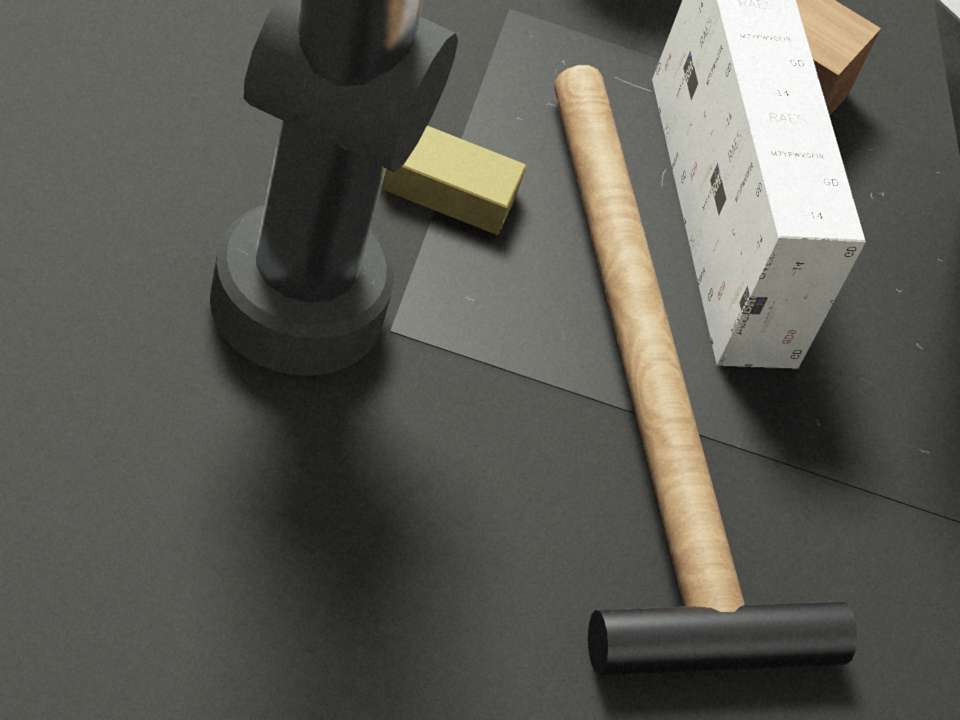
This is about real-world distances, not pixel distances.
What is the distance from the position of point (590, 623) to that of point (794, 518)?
0.124 m

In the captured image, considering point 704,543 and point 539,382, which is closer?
point 704,543

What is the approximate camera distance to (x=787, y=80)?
1004 mm

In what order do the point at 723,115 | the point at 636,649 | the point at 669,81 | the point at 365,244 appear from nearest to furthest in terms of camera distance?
the point at 636,649
the point at 365,244
the point at 723,115
the point at 669,81

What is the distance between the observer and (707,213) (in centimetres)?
103.3

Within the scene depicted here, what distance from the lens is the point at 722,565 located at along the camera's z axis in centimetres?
91.2

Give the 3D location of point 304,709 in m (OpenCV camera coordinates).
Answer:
(-0.070, 0.139, 0.859)

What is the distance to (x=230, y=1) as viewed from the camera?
1095 millimetres

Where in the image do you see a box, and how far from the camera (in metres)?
(458, 180), 1.022 metres

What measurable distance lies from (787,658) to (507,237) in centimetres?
25.5

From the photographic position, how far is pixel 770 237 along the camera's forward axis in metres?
0.951

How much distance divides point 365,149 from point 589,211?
0.694ft

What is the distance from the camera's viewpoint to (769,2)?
1.036m

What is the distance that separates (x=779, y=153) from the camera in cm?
97.3

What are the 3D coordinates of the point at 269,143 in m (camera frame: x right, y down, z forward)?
(-0.101, -0.104, 1.041)

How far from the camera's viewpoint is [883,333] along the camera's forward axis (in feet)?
3.441

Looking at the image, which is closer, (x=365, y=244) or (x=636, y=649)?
(x=636, y=649)

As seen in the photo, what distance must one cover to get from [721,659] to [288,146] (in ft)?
0.906
